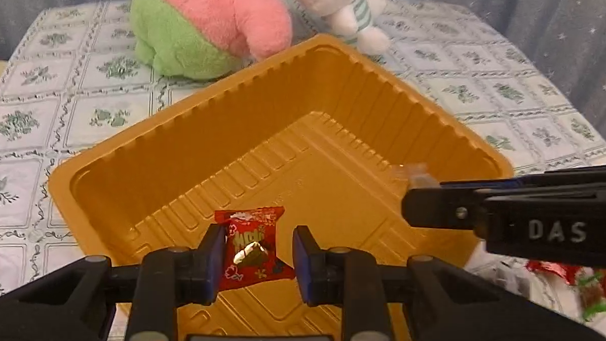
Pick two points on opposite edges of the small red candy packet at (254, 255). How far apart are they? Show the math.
True size ~ 3.0 cm
Edge pixels: (251, 209), (257, 283)
Size in pixels = sqrt((257 - 251)**2 + (283 - 209)**2) = 74 px
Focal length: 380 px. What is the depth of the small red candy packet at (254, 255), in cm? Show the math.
Distance from the camera = focal length * true size / size in pixels = 380 * 3.0 / 74 = 15.4 cm
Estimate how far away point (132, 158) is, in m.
0.24
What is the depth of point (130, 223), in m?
0.26
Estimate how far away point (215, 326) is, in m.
0.22
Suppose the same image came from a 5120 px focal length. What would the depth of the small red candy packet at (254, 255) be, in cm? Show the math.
Distance from the camera = focal length * true size / size in pixels = 5120 * 3.0 / 74 = 207.6 cm
